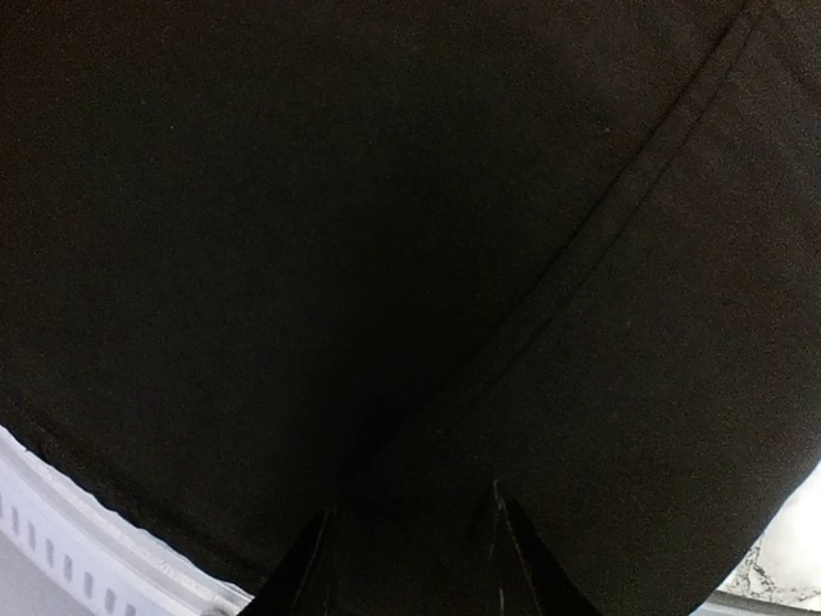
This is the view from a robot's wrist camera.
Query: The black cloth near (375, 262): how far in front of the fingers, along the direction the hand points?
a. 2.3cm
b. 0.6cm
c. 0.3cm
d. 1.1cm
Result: a.
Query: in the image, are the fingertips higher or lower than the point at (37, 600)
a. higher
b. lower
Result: a.
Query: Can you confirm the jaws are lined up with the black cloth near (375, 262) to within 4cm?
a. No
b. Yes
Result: a.
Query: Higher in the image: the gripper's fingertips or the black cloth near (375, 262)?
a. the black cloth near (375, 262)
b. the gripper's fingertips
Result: a.
